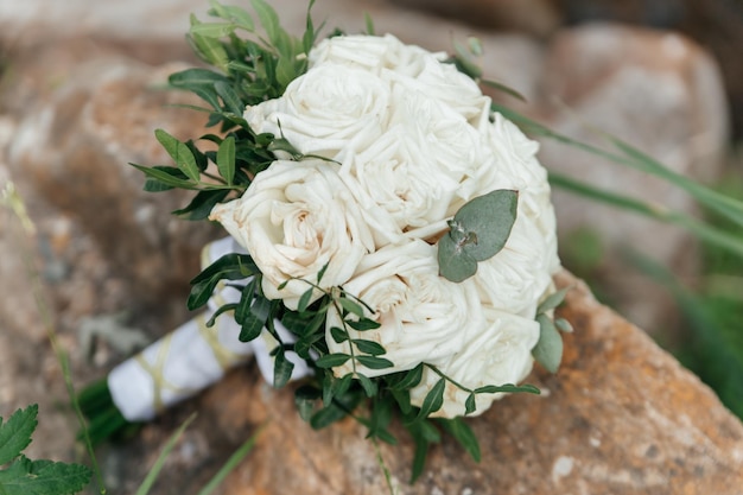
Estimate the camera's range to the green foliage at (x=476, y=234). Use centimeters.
I'd estimate 47.6 centimeters.

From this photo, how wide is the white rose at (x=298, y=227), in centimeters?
It's about 6.4 centimeters across.

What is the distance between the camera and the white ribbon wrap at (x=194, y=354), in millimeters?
It's about 655 millimeters away.

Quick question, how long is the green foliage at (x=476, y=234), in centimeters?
It's about 5.0 centimeters long.

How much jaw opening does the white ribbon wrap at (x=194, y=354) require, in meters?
I'd say 0.041 meters.

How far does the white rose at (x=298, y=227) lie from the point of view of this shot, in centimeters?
It's about 46.4 centimeters away.

